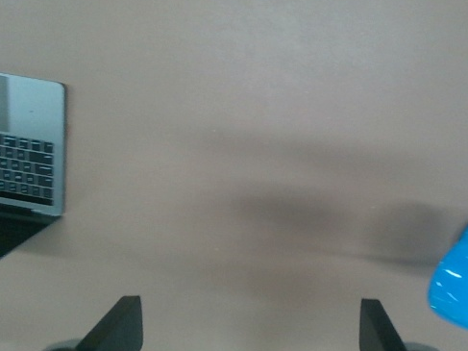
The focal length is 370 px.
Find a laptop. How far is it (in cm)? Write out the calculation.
Pixel: (17, 112)
Edges: (17, 76), (17, 246)
Apparent size = 246 - 76 = 170 px
Physical size ~ 24.8 cm
Depth = focal length * physical size / apparent size = 370 * 24.8 / 170 = 54.0 cm
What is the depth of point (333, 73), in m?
0.533
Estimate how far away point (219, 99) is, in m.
0.548
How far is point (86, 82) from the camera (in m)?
0.550
